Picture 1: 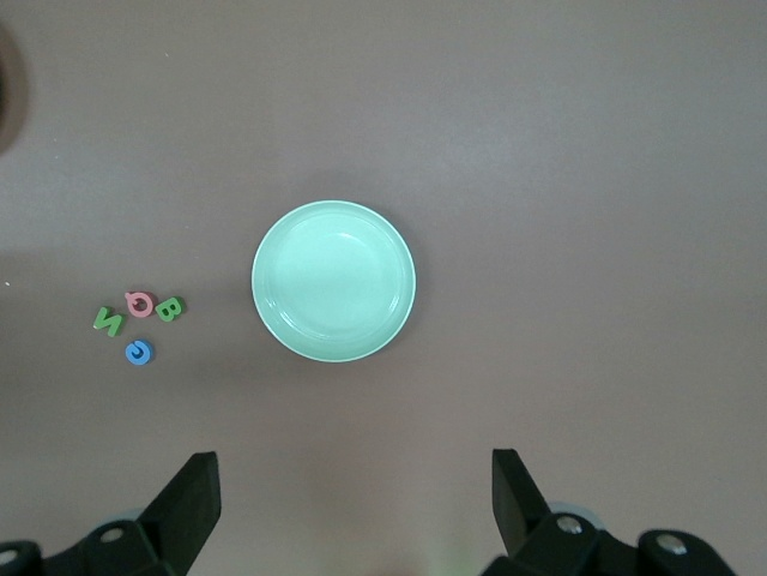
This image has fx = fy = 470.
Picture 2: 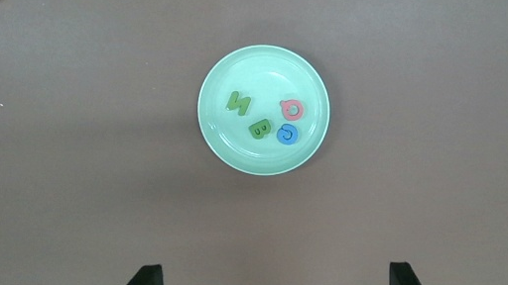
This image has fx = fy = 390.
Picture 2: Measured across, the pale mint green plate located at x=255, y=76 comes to 198 millimeters.
